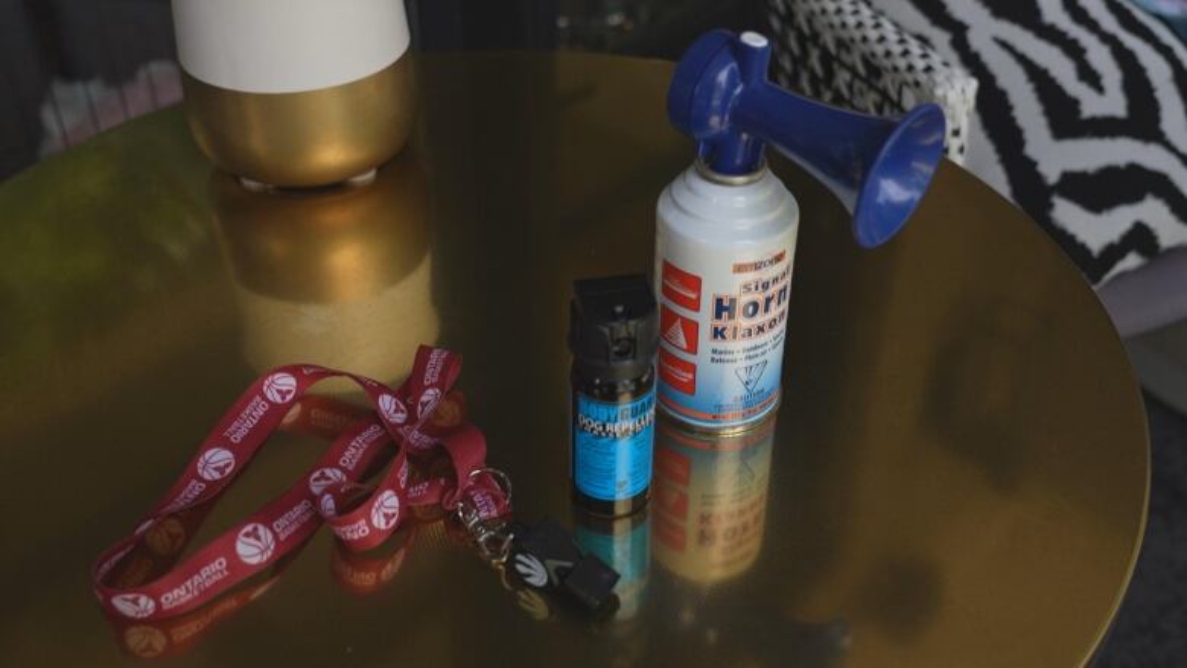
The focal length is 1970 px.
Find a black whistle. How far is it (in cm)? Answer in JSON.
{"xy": [560, 565], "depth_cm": 85.6}
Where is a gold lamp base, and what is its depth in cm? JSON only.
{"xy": [303, 127], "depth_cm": 105.4}
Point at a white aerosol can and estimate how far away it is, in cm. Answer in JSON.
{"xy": [761, 219], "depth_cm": 86.1}
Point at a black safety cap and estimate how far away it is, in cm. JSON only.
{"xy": [614, 326], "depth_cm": 81.2}
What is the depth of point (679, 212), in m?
0.869
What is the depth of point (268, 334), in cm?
101.9
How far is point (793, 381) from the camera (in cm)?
97.8
